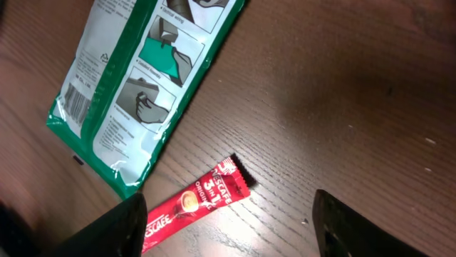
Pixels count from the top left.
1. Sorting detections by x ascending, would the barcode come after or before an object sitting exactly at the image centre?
Before
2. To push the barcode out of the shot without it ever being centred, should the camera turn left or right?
Right
